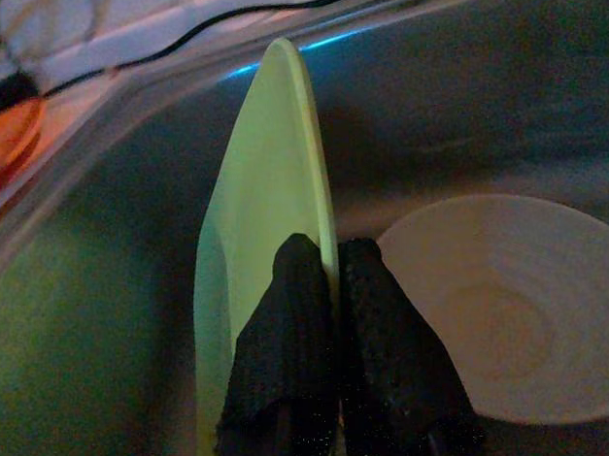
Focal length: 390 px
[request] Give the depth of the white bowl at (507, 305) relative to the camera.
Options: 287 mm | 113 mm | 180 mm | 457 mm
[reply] 287 mm
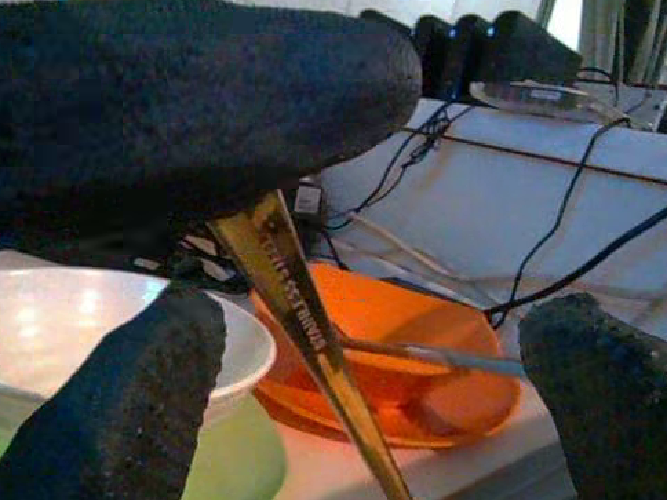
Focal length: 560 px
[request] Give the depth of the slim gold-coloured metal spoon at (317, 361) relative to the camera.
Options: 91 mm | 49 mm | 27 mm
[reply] 91 mm
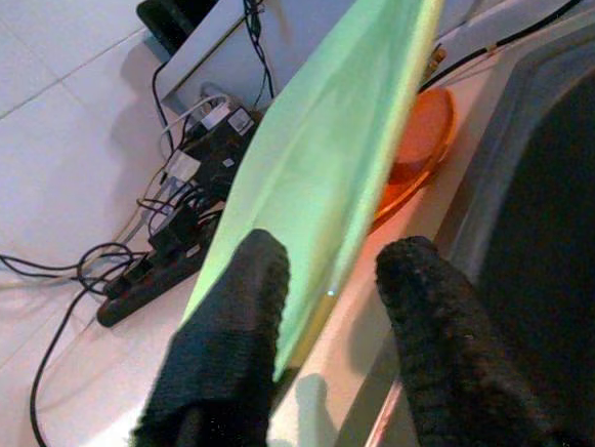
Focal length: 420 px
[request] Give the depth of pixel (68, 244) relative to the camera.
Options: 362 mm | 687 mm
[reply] 687 mm
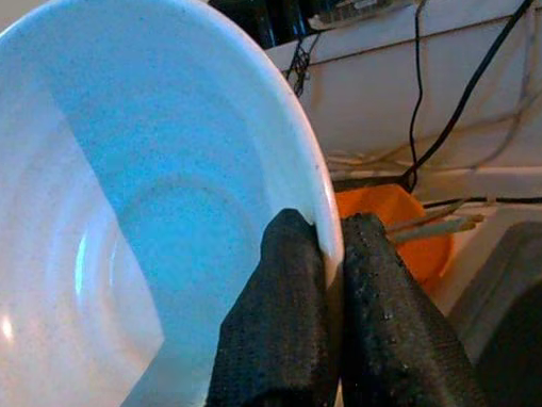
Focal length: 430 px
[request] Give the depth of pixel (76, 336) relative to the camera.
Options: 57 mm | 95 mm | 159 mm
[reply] 159 mm
